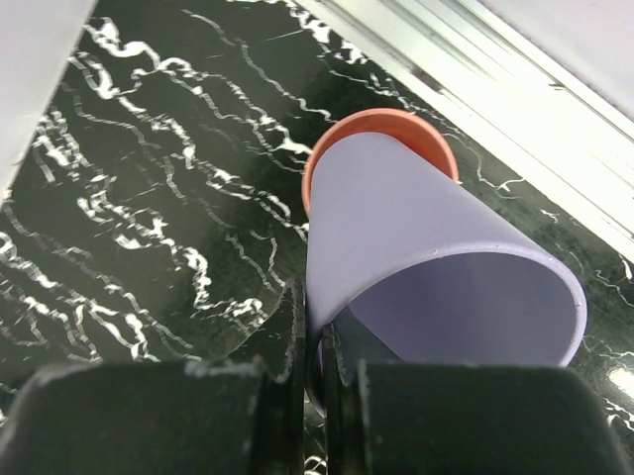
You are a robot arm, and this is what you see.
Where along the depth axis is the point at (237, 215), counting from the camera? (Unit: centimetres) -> About 37.4 cm.
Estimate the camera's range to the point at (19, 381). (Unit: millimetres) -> Estimated at 460 mm.
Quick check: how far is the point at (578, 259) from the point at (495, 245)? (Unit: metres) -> About 0.311 m, straight-line.
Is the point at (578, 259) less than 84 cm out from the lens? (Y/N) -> Y
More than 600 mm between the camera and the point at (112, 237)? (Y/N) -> N
